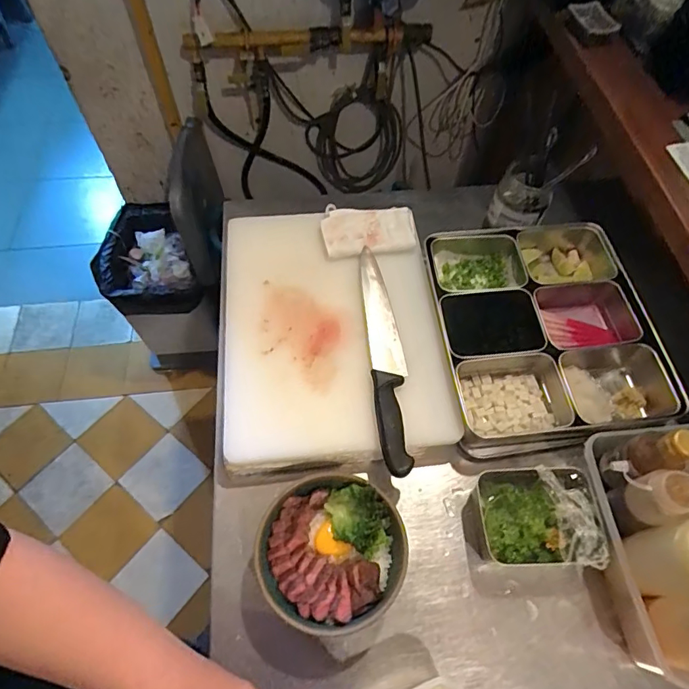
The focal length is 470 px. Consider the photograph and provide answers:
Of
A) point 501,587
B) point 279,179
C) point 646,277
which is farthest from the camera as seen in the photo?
point 279,179

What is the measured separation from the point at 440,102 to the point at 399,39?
0.247 m

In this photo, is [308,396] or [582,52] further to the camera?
[582,52]

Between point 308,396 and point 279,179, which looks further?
point 279,179

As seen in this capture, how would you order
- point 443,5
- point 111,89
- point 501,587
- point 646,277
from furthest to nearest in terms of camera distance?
point 111,89 → point 443,5 → point 646,277 → point 501,587

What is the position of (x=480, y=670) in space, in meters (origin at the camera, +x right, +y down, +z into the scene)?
(0.149, 0.357, 0.517)

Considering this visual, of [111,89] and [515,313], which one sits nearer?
[515,313]

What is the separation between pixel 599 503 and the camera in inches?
22.24

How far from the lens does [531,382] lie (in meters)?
0.671

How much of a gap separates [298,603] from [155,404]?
1305mm

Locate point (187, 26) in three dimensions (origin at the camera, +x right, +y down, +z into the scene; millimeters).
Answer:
(-337, -683, 1017)

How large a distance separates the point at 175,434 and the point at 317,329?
1.085 metres

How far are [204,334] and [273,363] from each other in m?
0.933

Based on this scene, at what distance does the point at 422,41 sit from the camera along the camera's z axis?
1.119m

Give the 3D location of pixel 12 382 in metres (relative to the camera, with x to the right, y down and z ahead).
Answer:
(-1.196, 0.139, 1.708)

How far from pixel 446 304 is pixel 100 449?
1353 millimetres

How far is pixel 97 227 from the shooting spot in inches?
85.44

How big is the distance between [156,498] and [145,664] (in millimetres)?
1242

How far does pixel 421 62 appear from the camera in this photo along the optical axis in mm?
1193

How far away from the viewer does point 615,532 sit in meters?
0.547

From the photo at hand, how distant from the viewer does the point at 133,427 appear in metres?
1.603

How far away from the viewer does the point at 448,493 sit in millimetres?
608

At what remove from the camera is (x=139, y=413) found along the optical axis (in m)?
1.627
